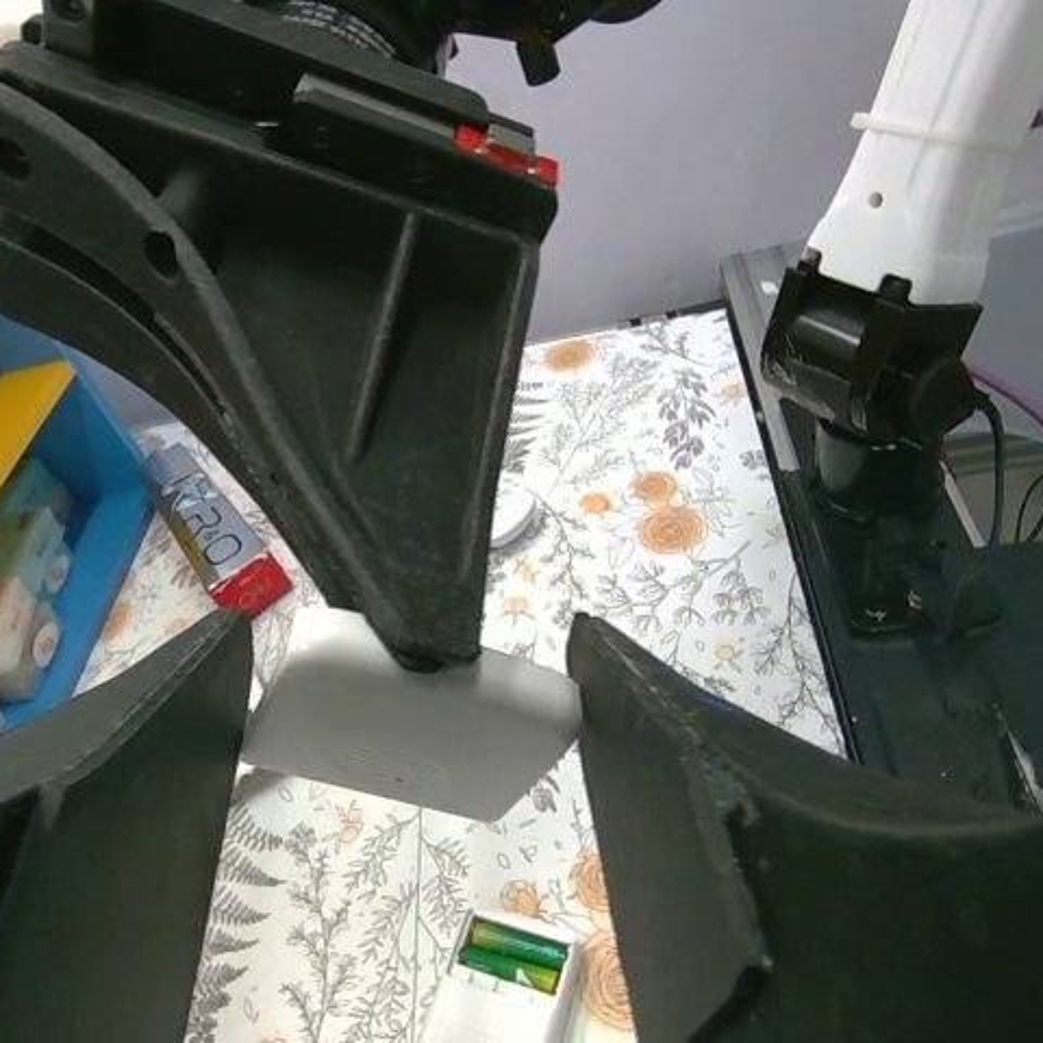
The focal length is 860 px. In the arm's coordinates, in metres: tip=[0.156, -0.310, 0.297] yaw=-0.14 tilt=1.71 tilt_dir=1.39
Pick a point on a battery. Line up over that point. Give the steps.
Battery: pixel (489, 935)
Going straight down, the gripper lands at: (409, 632)
Offset right in the image ≈ -0.051 m, ignoring height (the point only appears right of the landing spot because of the viewpoint)
Offset up in the image ≈ 0.059 m, ignoring height (the point only appears below the landing spot because of the viewpoint)
Image right, in the arm's axes = (cos(yaw), sin(yaw)) = (cos(-0.14), sin(-0.14)) = (0.990, -0.140)
Image up, in the arm's axes = (-sin(yaw), cos(yaw)) = (0.140, 0.990)
Move = offset right × image right + offset up × image up = -0.051 × (0.990, -0.140) + 0.059 × (0.140, 0.990) = (-0.042, 0.066) m
Target = tip + move = (0.156, -0.310) + (-0.042, 0.066) = (0.114, -0.244) m
Distance to move = √((-0.042)² + 0.066²) = 0.078 m
Lined up to begin with (within 0.02 m)? 0.078 ≥ 0.02, so no
